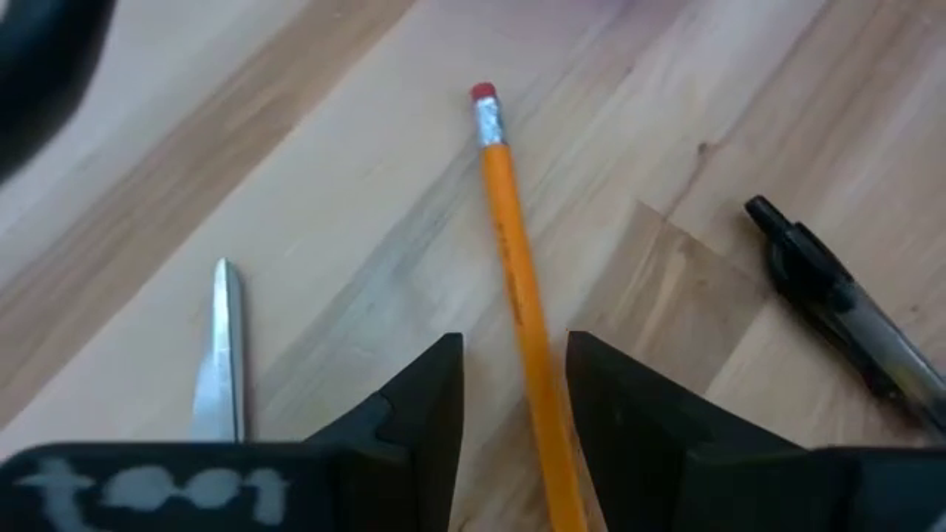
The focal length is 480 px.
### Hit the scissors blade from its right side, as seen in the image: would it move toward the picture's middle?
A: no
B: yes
A

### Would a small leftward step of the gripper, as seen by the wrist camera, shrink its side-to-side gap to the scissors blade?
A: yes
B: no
A

